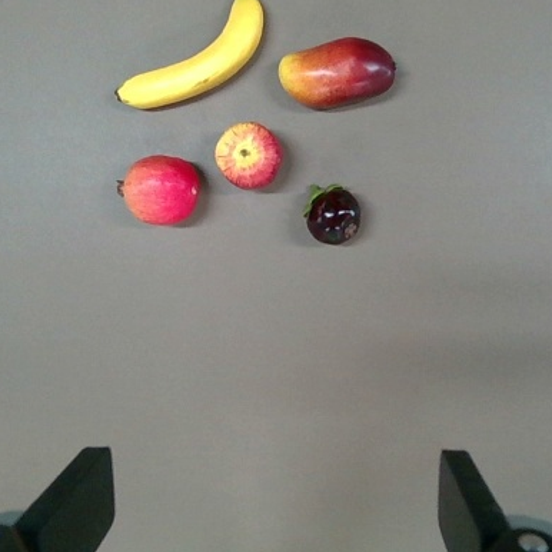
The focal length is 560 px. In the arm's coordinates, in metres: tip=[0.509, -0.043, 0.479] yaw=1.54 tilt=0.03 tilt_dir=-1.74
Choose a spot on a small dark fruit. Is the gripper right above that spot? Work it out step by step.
Small dark fruit: pixel (332, 209)
Going straight down, the gripper lands at: (314, 287)
Gap right in the picture ≈ 0.022 m
Gap up in the picture ≈ 0.089 m
Picture right, in the arm's axes = (cos(yaw), sin(yaw)) = (cos(1.54), sin(1.54)) = (0.031, 1.000)
Picture up, in the arm's axes = (-sin(yaw), cos(yaw)) = (-1.000, 0.031)
Move = gap right × picture right + gap up × picture up = 0.022 × (0.031, 1.000) + 0.089 × (-1.000, 0.031) = (-0.088, 0.025) m
New position = tip + move = (0.509, -0.043) + (-0.088, 0.025) = (0.421, -0.018) m
Distance to move = √((-0.088)² + 0.025²) = 0.091 m
Lined up (within 0.02 m)? 0.091 ≥ 0.02, so no
